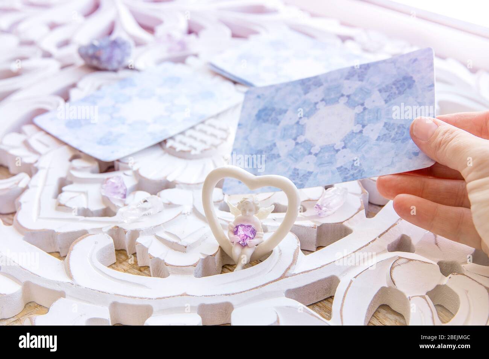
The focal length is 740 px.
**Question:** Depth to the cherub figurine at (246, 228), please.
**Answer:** approx. 15.3 in

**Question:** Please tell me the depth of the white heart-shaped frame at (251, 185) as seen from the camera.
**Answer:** approx. 14.8 in

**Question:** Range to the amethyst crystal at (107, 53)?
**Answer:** approx. 22.2 in

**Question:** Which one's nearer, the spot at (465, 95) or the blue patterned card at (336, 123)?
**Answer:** the blue patterned card at (336, 123)

